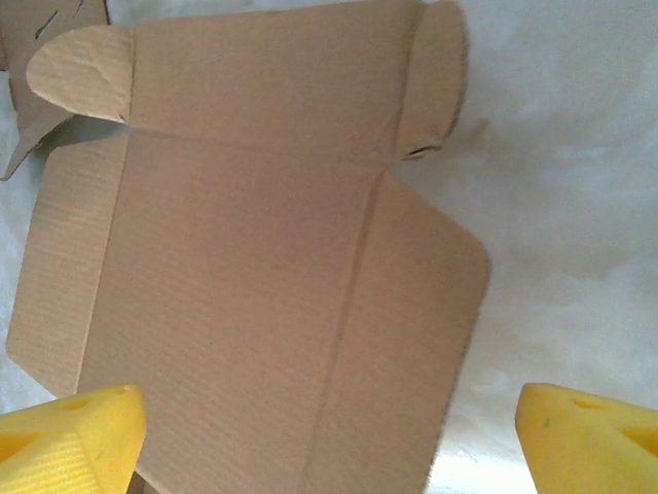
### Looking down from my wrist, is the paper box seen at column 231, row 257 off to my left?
yes

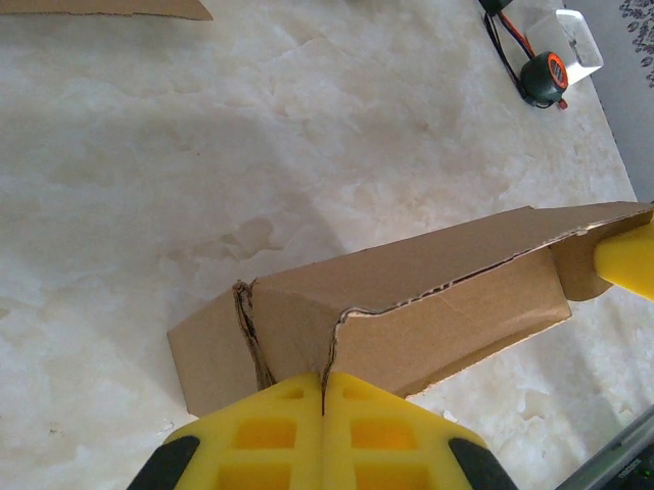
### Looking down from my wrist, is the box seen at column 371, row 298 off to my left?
no

